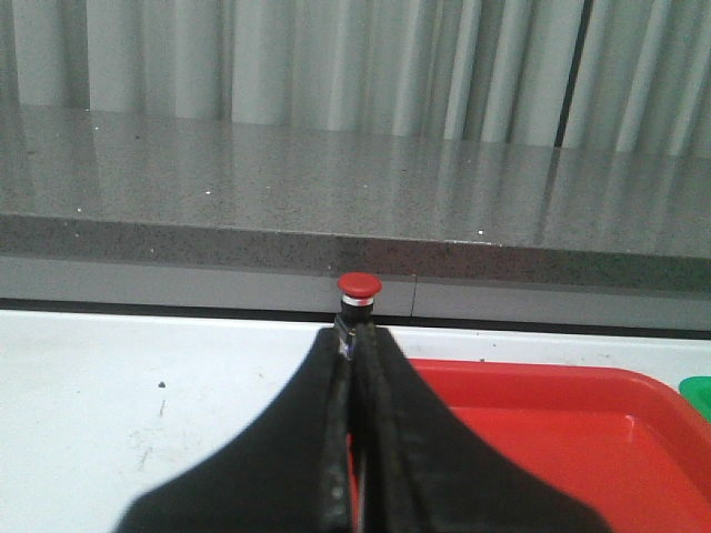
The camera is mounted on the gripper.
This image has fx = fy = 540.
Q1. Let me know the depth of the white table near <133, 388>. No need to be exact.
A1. about 43 cm

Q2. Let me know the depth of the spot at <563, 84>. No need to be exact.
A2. about 114 cm

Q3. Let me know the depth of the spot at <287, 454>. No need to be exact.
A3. about 7 cm

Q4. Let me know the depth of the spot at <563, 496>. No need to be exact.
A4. about 6 cm

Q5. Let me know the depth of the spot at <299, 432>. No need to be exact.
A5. about 8 cm

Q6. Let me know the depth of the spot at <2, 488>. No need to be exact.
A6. about 33 cm

